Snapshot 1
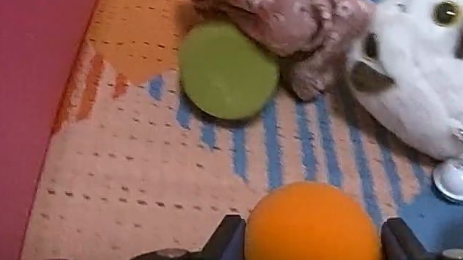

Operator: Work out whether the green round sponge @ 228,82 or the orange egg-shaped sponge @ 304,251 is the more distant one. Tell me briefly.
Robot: The green round sponge is the more distant one.
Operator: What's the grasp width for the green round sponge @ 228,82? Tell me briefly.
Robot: 0.04 meters
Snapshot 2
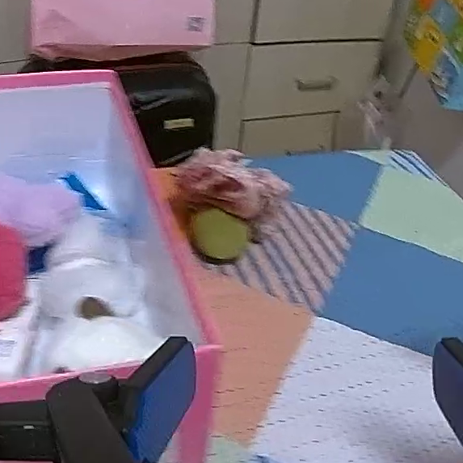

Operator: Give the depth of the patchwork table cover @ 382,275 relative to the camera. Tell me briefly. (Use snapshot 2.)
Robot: Depth: 0.47 meters.
